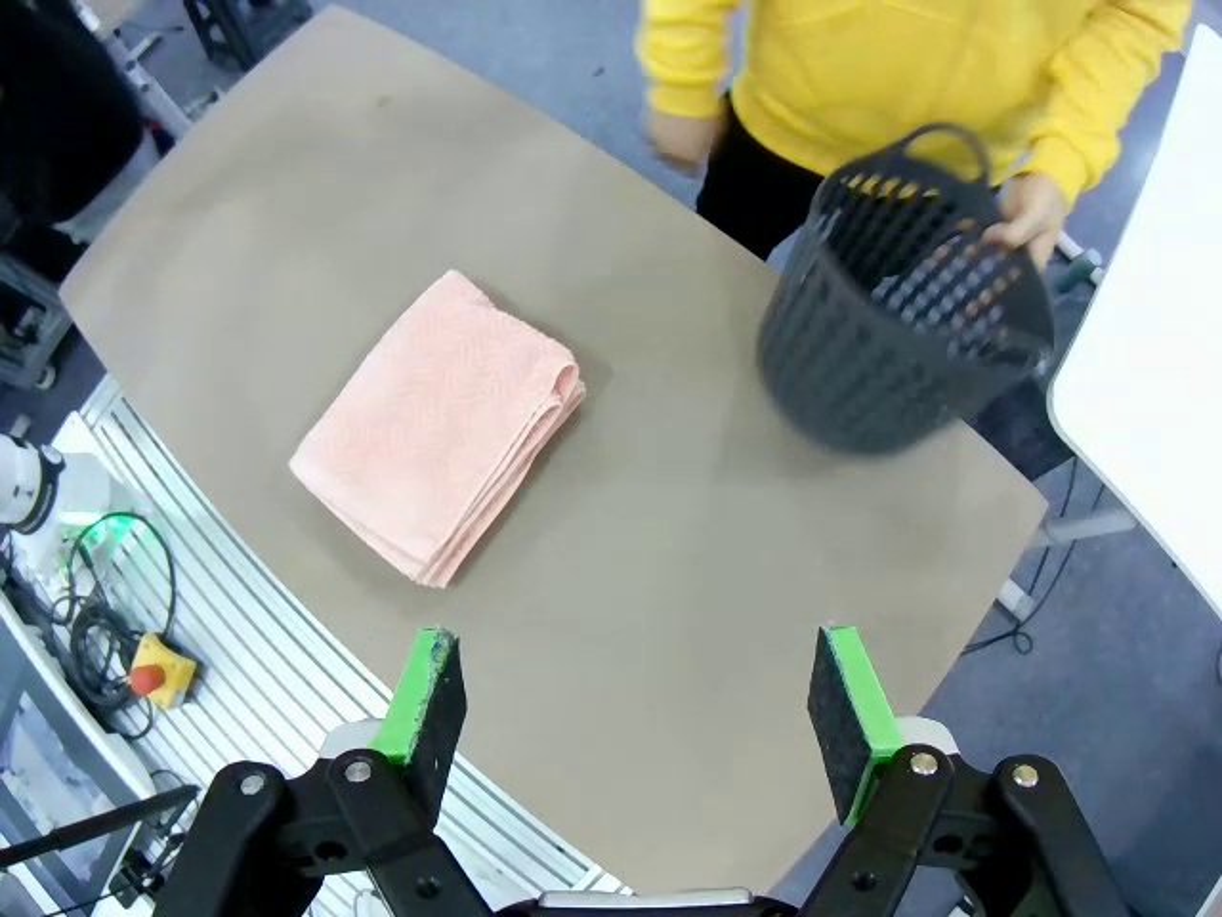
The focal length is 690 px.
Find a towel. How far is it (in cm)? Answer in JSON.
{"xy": [430, 438], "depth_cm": 64.0}
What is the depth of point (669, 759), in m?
0.636
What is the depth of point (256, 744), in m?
0.782
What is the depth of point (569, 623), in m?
0.662
